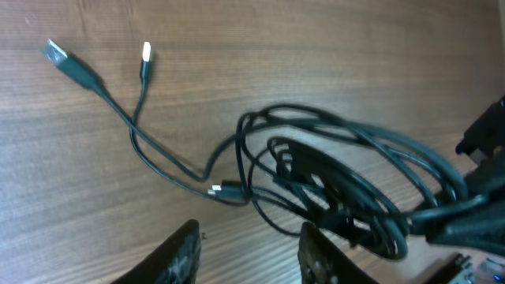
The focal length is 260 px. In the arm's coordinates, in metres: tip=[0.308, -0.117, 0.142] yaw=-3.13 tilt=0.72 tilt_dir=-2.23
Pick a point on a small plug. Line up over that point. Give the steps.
Small plug: pixel (226, 192)
Going straight down, the gripper lands at: (169, 191)
Offset right in the image ≈ 0.058 m
Offset up in the image ≈ -0.004 m
Image right, in the arm's axes = (cos(yaw), sin(yaw)) = (cos(-3.13), sin(-3.13)) = (-1.000, -0.012)
Image up, in the arm's axes = (-sin(yaw), cos(yaw)) = (0.012, -1.000)
Move = offset right × image right + offset up × image up = 0.058 × (-1.000, -0.012) + (-0.004) × (0.012, -1.000) = (-0.058, 0.003) m
Target = tip + move = (0.308, -0.117) + (-0.058, 0.003) = (0.250, -0.114) m
Distance to move = √((-0.058)² + 0.003²) = 0.058 m
Lined up already (within 0.02 m)? 0.058 ≥ 0.02, so no
